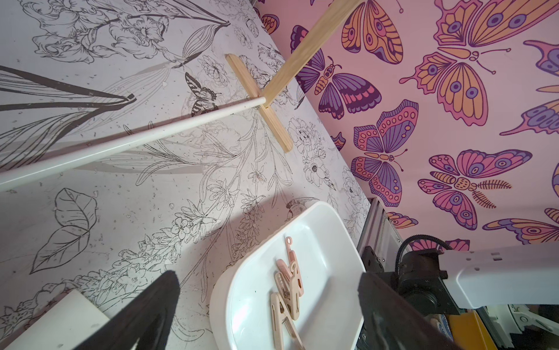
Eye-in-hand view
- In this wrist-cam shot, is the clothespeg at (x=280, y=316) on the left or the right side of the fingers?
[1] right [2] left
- 1
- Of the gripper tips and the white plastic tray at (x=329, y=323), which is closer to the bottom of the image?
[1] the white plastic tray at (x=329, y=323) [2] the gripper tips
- 1
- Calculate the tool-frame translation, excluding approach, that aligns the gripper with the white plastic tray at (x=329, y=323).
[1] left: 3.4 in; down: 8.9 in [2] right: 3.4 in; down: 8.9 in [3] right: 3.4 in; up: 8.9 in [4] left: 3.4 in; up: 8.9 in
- 2
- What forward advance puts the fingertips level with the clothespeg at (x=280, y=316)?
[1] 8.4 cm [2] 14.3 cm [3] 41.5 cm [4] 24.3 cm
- 1
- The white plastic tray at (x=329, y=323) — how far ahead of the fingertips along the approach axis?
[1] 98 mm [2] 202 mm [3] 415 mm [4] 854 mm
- 1
